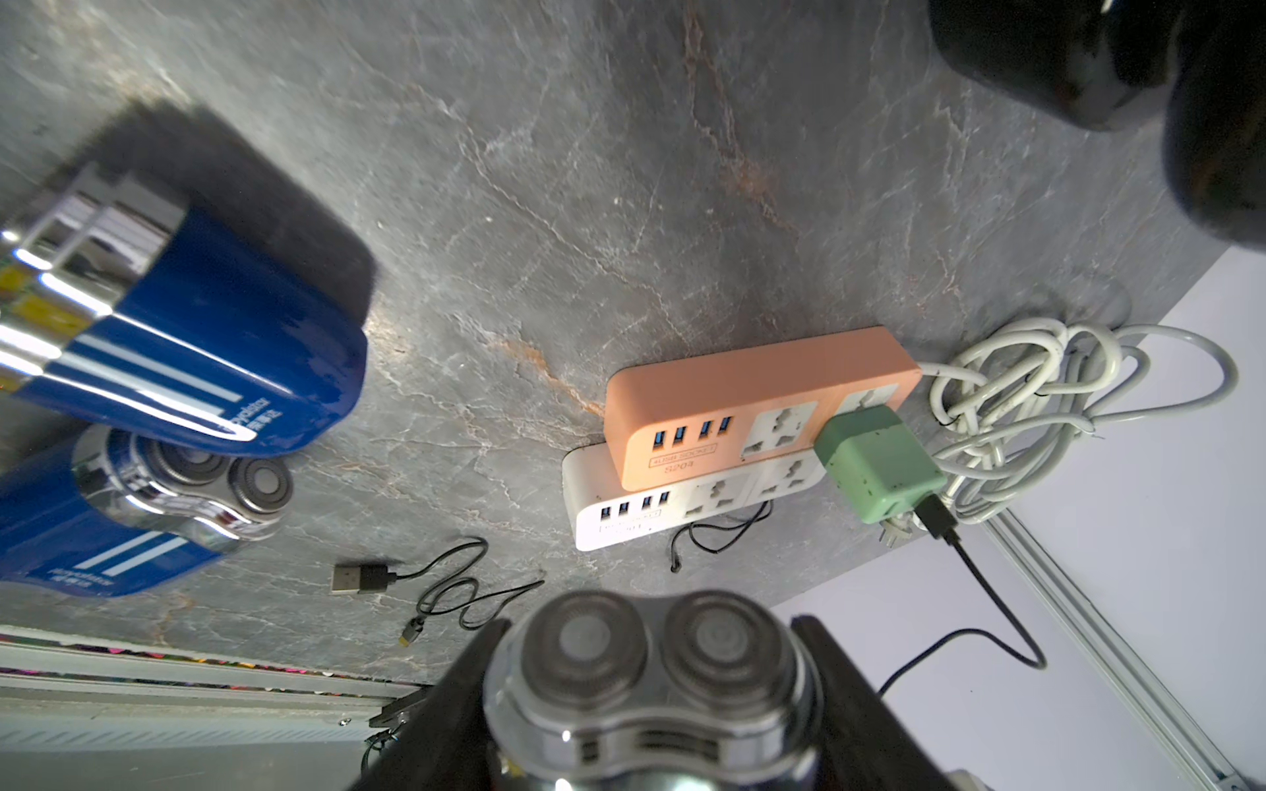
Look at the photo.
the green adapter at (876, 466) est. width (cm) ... 4
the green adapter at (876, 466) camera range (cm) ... 21
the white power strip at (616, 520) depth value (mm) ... 227
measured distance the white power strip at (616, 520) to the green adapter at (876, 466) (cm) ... 13
